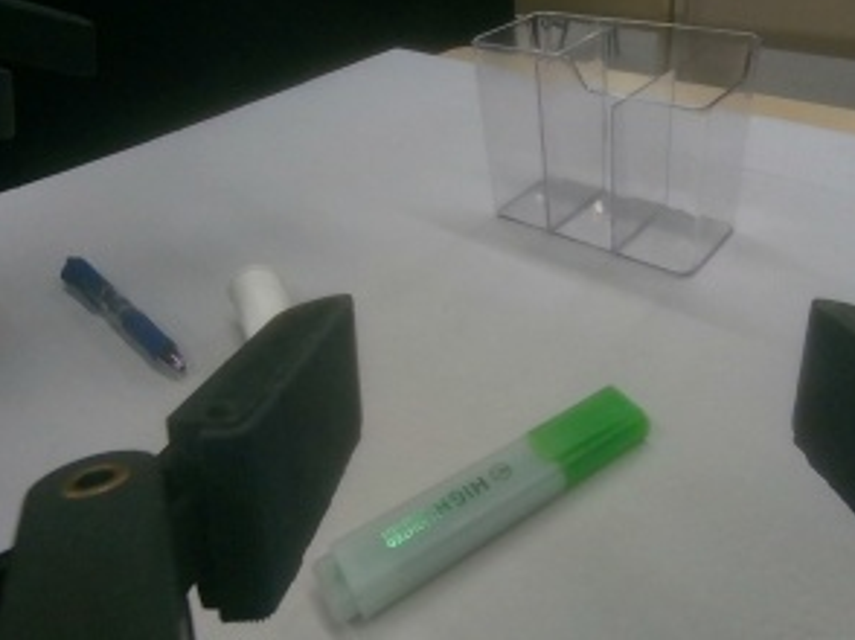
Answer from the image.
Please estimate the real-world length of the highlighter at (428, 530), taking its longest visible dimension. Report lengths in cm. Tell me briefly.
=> 11.9 cm.
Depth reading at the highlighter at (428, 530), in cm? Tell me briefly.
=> Maybe 19.5 cm.
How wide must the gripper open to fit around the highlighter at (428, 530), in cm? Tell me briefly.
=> My estimate is 2.2 cm.
